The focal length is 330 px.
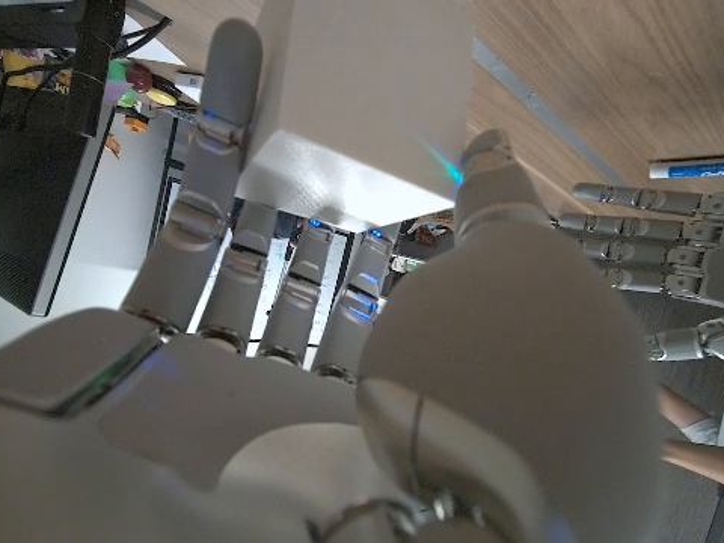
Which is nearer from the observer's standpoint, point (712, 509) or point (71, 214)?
point (71, 214)

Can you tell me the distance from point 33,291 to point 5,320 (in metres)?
1.637

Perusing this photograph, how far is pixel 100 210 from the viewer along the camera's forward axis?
68.69 inches

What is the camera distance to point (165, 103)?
0.775m

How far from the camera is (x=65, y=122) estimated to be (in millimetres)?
395

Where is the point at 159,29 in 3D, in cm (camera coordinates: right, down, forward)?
(-26.9, -29.5, 43.0)

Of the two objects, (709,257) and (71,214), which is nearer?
(709,257)

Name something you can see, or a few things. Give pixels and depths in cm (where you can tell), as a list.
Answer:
- white cube (368,91)
- blue-capped marker (711,163): 40.0 cm

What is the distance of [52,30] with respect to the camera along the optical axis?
0.401 metres

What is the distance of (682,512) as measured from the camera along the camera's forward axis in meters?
1.368

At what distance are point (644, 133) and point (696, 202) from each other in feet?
0.421

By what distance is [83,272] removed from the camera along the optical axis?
1730mm

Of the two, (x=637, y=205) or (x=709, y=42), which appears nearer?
(x=709, y=42)

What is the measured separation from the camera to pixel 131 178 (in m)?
1.804

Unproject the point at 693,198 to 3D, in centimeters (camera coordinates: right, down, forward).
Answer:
(27.7, -5.6, 30.4)

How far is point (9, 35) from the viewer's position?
0.419m

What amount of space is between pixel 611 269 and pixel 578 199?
0.382m

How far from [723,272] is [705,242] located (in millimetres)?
25
